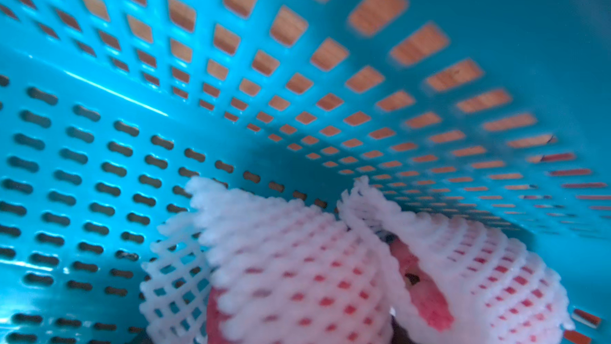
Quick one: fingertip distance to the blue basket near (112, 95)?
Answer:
~11.4 cm
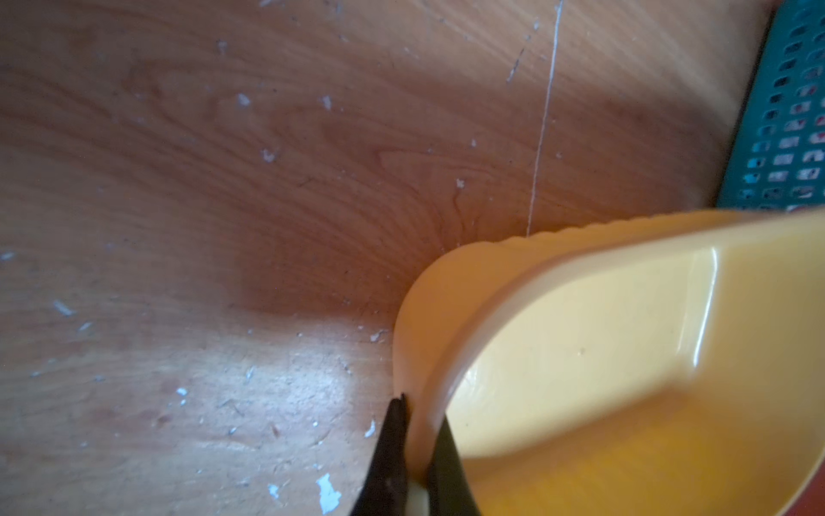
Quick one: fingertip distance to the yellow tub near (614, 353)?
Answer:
~15.8 cm
